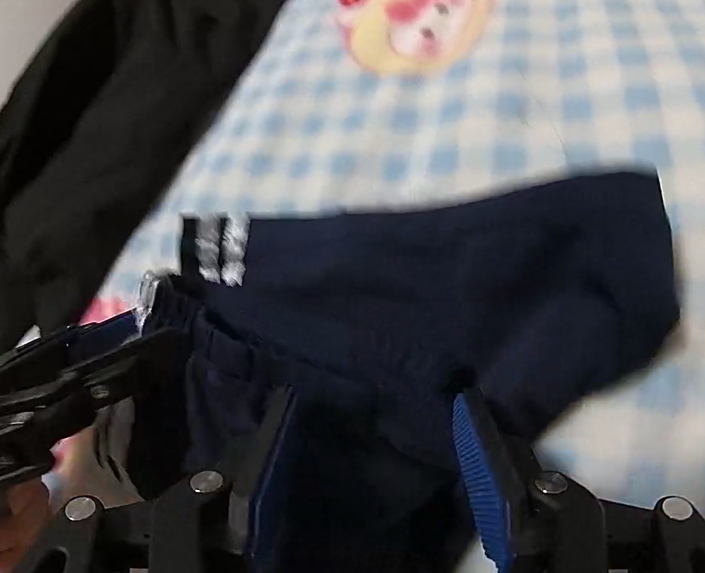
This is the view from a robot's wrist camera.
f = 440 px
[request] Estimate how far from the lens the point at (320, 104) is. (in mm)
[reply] About 234 mm
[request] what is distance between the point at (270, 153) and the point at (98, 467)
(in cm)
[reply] About 20.3 cm
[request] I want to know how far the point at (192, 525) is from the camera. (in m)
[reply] About 0.062 m
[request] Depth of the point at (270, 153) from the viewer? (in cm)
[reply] About 23.6 cm
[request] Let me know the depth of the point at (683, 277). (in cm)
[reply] About 10.7 cm
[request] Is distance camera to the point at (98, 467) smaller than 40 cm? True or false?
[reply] True
